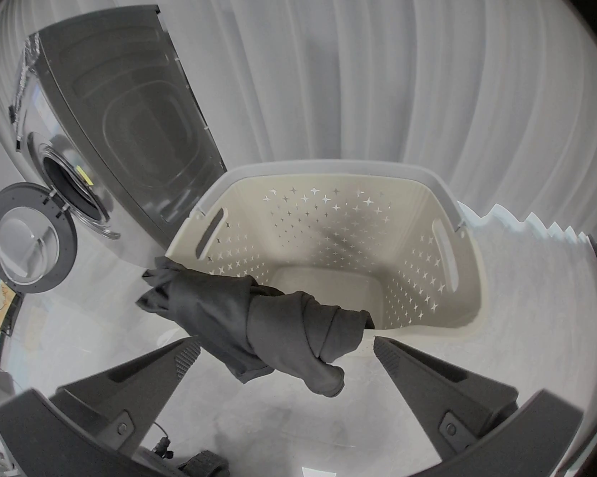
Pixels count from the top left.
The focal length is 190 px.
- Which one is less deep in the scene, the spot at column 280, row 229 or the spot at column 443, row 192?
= spot at column 443, row 192
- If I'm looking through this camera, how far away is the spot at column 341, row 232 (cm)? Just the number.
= 41.9
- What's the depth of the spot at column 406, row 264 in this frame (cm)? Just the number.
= 34.9
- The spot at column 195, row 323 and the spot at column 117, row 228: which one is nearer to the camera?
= spot at column 195, row 323
